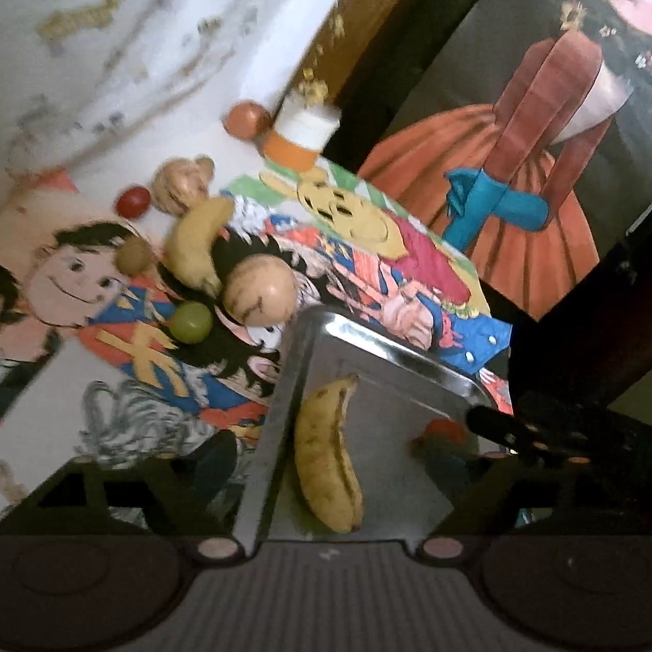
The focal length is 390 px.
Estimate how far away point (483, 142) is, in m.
0.686
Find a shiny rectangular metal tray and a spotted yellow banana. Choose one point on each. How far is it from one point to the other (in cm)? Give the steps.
Shiny rectangular metal tray: pixel (381, 341), depth ~ 33.1 cm
Spotted yellow banana: pixel (328, 459), depth ~ 20.3 cm
Gap across the image ~ 7.9 cm
Depth gap = 33.1 - 20.3 = 12.8 cm
Distance = sqrt(gap across the image**2 + depth gap**2) = sqrt(7.9**2 + 12.8**2) = 15.0 cm
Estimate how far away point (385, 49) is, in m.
0.608
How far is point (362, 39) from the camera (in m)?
0.445
